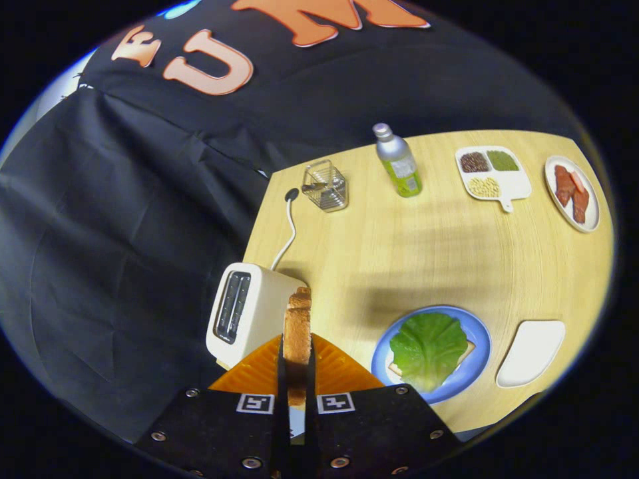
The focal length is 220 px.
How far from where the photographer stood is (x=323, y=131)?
2.346 ft

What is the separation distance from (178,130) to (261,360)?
3.583 ft

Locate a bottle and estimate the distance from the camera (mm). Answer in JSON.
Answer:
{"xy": [398, 163], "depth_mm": 348}

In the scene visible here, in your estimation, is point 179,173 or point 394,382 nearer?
point 394,382

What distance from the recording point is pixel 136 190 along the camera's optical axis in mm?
658

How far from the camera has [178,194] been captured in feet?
2.765

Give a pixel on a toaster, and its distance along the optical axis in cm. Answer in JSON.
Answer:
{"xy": [244, 312], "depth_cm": 31.9}

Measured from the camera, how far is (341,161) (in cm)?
64.4

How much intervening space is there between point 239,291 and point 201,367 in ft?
2.169

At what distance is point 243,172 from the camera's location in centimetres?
102.4

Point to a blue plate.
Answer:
[482, 349]

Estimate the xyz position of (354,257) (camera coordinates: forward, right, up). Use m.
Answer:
(0.468, 0.076, -0.045)

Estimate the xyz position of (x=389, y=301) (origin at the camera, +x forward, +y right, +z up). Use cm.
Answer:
(38.0, 13.2, -13.0)

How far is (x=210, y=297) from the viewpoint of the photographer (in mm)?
836

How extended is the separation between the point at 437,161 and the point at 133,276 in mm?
1058

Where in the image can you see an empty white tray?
[532, 353]

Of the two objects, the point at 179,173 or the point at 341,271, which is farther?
the point at 179,173

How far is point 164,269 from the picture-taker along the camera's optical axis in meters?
0.705

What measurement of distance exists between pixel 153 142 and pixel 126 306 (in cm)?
82.0

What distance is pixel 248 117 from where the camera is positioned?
0.700 meters

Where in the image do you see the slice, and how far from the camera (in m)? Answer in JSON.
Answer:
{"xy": [297, 332], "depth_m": 0.111}

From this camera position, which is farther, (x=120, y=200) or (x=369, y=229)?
(x=120, y=200)

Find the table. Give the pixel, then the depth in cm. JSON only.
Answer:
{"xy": [430, 252], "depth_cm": 37.5}
